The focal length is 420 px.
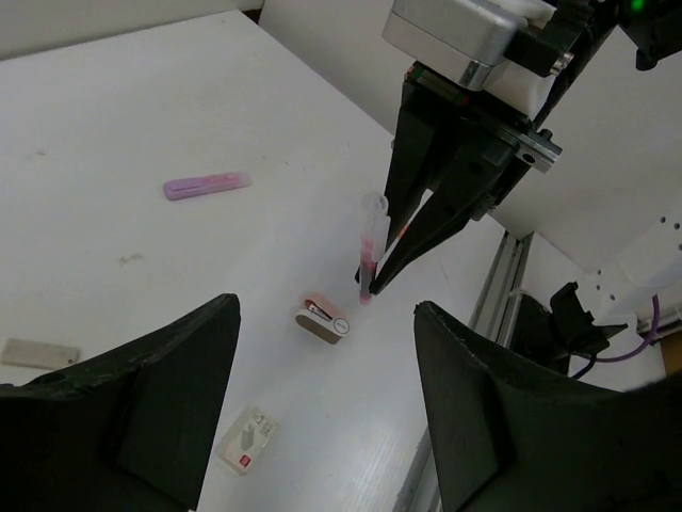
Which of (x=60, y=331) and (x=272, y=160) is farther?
(x=272, y=160)

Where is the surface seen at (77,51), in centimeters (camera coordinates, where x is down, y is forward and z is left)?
(-29.3, 58.2, 37.1)

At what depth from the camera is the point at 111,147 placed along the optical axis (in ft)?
1.71

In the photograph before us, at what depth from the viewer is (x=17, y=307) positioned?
1.246 feet

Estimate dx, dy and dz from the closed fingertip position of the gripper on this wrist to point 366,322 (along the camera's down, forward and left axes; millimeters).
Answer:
(65, 399, -39)

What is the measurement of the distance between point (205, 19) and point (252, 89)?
18.7 cm

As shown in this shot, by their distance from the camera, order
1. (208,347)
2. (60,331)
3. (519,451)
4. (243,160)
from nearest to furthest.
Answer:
1. (519,451)
2. (208,347)
3. (60,331)
4. (243,160)

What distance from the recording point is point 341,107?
0.81 m

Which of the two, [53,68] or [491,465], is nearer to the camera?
[491,465]

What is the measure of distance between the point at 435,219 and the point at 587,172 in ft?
2.20

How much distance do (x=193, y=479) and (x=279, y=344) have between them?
0.38 metres

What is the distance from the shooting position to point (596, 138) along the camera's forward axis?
711mm

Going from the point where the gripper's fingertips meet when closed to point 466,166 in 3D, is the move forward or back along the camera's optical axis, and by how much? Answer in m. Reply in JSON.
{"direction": "forward", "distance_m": 0.045}

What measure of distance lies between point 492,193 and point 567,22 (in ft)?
0.35

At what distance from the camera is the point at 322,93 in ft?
2.63

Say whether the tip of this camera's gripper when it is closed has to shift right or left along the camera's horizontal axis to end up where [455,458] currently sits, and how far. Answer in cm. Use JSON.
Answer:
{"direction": "right", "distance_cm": 3.1}

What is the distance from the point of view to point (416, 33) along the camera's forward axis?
0.465ft

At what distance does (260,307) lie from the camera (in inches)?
19.35

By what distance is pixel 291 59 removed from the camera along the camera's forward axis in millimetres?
822

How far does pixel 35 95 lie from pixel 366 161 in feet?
1.58

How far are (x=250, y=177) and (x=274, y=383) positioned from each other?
297 millimetres

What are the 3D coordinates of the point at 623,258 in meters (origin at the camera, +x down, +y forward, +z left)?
(-0.001, 0.479, -0.327)

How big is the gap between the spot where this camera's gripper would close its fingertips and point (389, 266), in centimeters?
10.8

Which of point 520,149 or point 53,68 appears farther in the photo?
point 53,68

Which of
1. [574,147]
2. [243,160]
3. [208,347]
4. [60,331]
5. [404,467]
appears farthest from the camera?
[574,147]

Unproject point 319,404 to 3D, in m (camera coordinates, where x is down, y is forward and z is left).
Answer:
(0.159, 0.458, 0.024)

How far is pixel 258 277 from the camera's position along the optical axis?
0.51 meters
